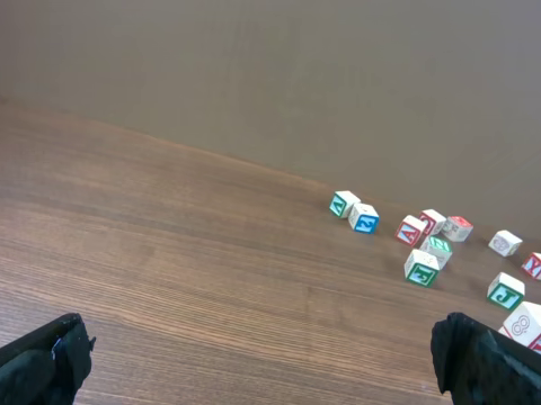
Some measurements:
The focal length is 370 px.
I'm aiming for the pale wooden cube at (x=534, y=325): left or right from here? right
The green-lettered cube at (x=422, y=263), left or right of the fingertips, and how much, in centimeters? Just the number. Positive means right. 18.5
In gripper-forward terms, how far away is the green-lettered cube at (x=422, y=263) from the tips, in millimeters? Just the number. 292
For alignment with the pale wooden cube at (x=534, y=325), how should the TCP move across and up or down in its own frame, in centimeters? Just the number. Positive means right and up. (21.2, -14.2)
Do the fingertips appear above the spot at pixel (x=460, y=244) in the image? no
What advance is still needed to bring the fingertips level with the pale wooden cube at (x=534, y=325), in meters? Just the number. 0.145
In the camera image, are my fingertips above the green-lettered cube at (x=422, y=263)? no
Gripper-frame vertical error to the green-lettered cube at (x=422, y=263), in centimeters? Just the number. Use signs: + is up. -18.7
